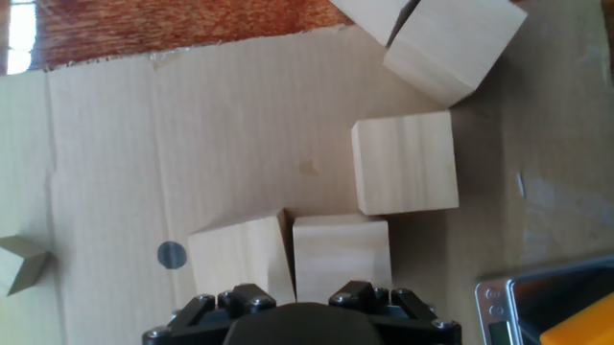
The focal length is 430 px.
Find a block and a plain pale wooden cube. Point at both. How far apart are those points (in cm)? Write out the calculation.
Block: at (342, 248), depth: about 27.4 cm
Plain pale wooden cube: at (401, 145), depth: about 27.2 cm
Gap across the image: about 7.5 cm
Depth gap = 27.4 - 27.2 = 0.2 cm
Total distance = sqrt(gap across the image^2 + depth gap^2) = sqrt(7.5^2 + 0.2^2) = 7.5 cm
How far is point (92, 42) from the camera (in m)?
0.343
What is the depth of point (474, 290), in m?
0.331
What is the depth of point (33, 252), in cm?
31.9
